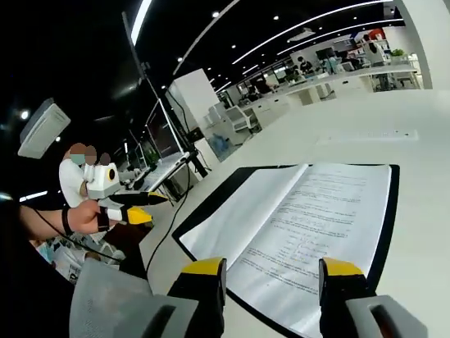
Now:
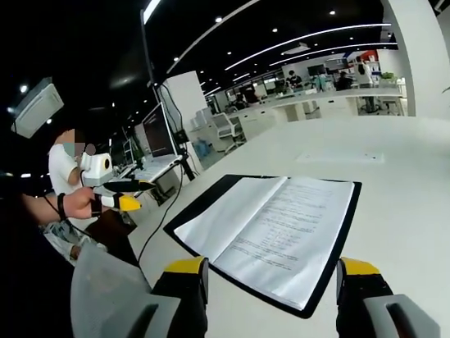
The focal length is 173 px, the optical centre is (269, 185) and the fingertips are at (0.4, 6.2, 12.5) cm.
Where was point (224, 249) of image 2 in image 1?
[233, 261]
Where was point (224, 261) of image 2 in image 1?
[233, 279]
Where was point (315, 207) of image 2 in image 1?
[346, 202]
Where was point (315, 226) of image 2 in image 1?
[348, 229]
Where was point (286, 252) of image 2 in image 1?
[311, 268]
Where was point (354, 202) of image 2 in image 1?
[394, 191]
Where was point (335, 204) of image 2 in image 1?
[371, 196]
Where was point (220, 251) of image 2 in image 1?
[228, 265]
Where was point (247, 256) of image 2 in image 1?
[261, 273]
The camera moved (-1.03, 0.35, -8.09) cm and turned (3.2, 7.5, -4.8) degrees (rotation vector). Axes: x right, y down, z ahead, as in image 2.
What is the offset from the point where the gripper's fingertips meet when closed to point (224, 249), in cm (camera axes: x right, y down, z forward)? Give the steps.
Match in image 1: (233, 261)
Lens distortion: small
With the camera's turn undone = (233, 261) rotated by (-3.2, -7.5, 4.8) degrees = (200, 272)
Shift in x = 200 - 224 = -24 px
Pixels from centre = 200 - 269 = -69 px
Depth = (focal length * move right - pixels from centre * move ahead) / shift = (173 * (-1.03) - (-69) * (-8.09)) / (-24) = (-178.19 - 558.21) / (-24) = -736.4 / (-24) = 30.7 cm
Right of the camera ≈ -8.6 cm
Down from the camera ≈ 12.2 cm
From the fingertips = (right, down, depth) - fingertips = (-8.6, 12.2, 30.7) - (0.4, 6.2, 12.5) = (-9.0, 6.0, 18.2) cm
Between the fingers? no
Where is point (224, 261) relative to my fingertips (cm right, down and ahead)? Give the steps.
Match in image 1: (233, 279)
Lens distortion: too large to triangulate
Depth ≈ 28.5 cm
Right of the camera ≈ -8.1 cm
Down from the camera ≈ 13.6 cm
From the fingertips = (right, down, depth) - fingertips = (-8.1, 13.6, 28.5) - (0.4, 6.2, 12.5) = (-8.5, 7.4, 16.0) cm
Between the fingers? no
